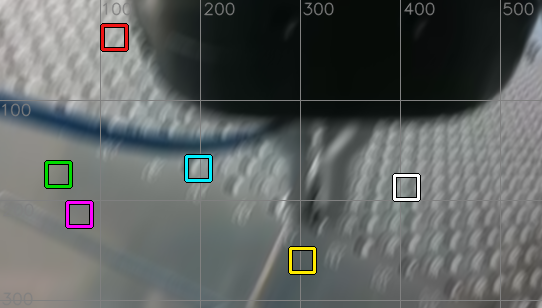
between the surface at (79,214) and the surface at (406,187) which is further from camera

The surface at (406,187)

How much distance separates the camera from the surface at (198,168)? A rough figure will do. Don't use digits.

Twenty-five centimetres

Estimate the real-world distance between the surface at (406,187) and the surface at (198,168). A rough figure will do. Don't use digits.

Twelve centimetres

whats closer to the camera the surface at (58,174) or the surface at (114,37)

The surface at (58,174)

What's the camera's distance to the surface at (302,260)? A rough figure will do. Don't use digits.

Twenty-two centimetres

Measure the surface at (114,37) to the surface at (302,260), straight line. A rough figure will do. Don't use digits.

Eighteen centimetres

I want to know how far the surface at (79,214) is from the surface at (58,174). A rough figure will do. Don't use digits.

Two centimetres

